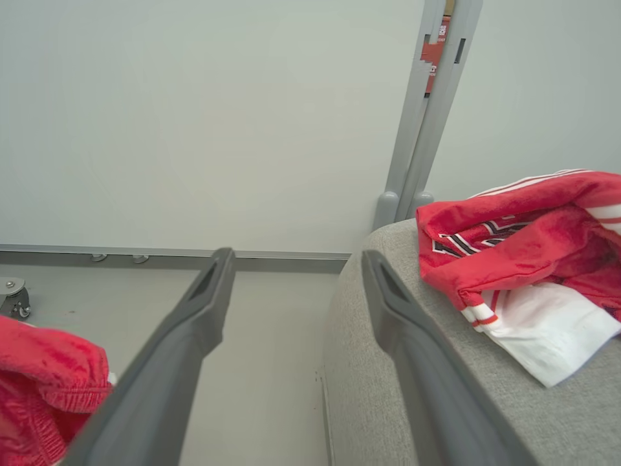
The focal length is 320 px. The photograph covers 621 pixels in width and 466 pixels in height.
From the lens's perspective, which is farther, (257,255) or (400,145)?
(257,255)

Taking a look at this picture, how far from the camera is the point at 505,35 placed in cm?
50.1

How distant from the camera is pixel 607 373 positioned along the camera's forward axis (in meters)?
0.189

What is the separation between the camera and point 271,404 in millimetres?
512

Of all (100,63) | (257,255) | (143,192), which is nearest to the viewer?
(100,63)

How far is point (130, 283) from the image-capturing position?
2.365ft

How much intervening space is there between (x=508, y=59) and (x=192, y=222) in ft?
2.057

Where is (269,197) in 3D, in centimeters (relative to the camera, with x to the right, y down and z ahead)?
(-8.3, -7.1, 64.2)

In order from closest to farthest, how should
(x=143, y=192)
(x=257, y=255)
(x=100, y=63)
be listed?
(x=100, y=63)
(x=143, y=192)
(x=257, y=255)

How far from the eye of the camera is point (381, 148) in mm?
596

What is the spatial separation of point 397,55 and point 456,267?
41.3 cm

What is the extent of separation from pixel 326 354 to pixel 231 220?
1.218 feet

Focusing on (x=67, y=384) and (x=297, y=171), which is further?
(x=297, y=171)

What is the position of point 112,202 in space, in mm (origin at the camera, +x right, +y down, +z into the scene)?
(-411, -65, 631)

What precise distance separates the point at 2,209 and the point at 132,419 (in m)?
0.860

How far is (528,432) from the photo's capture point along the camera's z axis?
17.0 centimetres

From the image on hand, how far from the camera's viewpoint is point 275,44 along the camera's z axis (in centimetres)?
50.0

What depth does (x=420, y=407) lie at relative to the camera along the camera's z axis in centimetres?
6.4

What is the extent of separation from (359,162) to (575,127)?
1.233 feet

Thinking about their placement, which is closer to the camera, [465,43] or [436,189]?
[465,43]

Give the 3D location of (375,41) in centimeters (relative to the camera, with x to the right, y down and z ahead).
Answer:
(9.8, -29.0, 50.5)

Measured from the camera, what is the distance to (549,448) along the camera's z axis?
0.162m

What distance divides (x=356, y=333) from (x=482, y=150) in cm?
46.9
